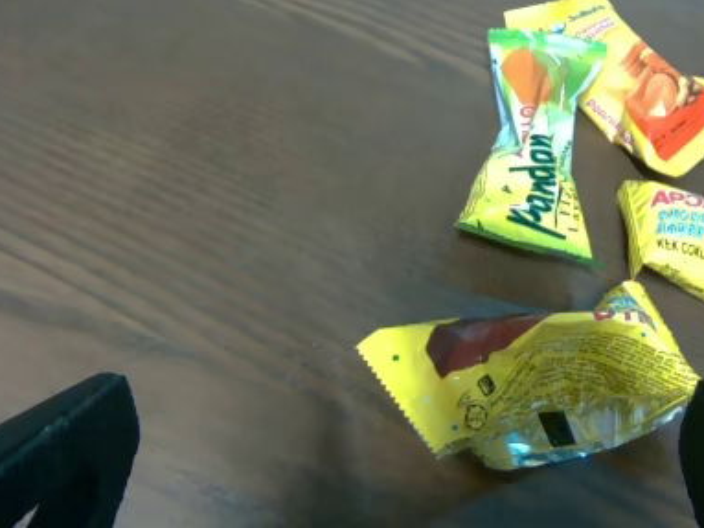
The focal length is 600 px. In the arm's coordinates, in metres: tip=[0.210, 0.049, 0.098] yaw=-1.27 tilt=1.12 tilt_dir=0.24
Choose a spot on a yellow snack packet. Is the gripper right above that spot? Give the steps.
Yellow snack packet: pixel (533, 389)
Going straight down, the gripper lands at: (351, 526)
Offset right in the image ≈ 0.051 m
Offset up in the image ≈ 0.033 m
Image right, in the arm's axes = (cos(yaw), sin(yaw)) = (cos(-1.27), sin(-1.27)) = (0.296, -0.955)
Image up, in the arm's axes = (-sin(yaw), cos(yaw)) = (0.955, 0.296)
Move = offset right × image right + offset up × image up = 0.051 × (0.296, -0.955) + 0.033 × (0.955, 0.296) = (0.047, -0.039) m
Goal = tip + move = (0.210, 0.049) + (0.047, -0.039) = (0.257, 0.010) m
Length of the move = √(0.047² + (-0.039)²) = 0.061 m
Lined up (within 0.02 m)? 0.061 ≥ 0.02, so no
